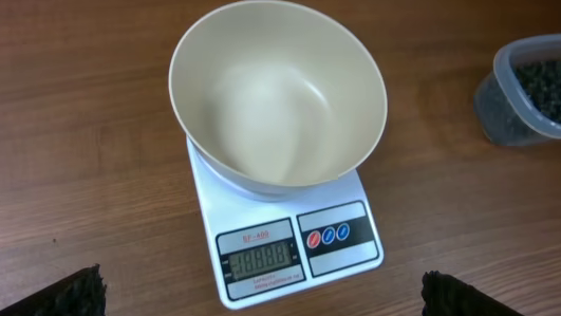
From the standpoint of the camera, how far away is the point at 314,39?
0.309 m

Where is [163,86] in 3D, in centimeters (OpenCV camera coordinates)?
(-12.3, -7.5, 35.6)

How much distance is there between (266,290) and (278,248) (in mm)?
35

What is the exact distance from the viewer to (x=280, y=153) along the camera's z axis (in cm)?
31.1

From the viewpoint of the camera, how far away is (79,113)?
0.326 meters

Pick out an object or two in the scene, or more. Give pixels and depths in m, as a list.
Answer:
- black beads (558, 88): 0.391 m

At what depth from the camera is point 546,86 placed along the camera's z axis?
0.390m

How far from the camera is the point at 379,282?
31.8 cm

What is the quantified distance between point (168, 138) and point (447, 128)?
316 millimetres

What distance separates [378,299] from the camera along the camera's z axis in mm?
311

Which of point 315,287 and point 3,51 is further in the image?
point 3,51

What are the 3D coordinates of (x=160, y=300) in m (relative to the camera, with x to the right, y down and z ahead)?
(-0.099, 0.118, 0.275)

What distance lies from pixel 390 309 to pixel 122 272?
0.238 meters

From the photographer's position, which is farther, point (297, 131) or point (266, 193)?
point (297, 131)

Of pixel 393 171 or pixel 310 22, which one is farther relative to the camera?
pixel 393 171

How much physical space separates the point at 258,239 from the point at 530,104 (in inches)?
11.78

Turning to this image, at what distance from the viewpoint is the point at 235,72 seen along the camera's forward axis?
1.041ft

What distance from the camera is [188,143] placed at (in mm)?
317
